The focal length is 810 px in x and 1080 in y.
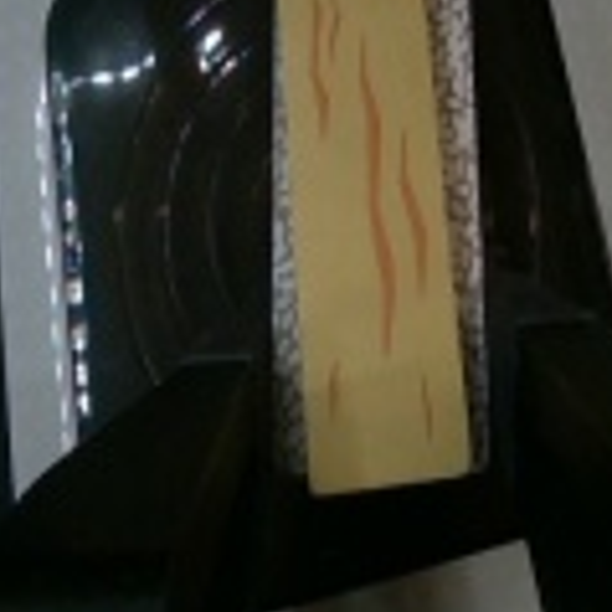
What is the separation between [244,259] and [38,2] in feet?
0.202

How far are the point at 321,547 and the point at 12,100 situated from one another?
93 millimetres

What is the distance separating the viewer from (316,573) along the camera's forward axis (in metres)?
0.159

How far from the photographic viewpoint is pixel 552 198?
0.162 m

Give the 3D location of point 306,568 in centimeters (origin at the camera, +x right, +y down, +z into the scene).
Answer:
(0.0, 3.7, 15.9)

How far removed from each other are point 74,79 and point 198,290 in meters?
0.044

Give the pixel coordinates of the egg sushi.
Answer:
[383, 198]

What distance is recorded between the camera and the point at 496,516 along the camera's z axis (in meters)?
0.156

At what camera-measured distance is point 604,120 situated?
159 mm

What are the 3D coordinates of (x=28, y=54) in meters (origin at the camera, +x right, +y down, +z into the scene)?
(-0.058, -0.040, 0.171)

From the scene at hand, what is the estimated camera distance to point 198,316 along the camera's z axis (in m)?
0.164

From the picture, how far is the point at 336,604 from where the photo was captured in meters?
0.157

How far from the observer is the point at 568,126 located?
0.534 feet

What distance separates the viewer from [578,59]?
0.161 m
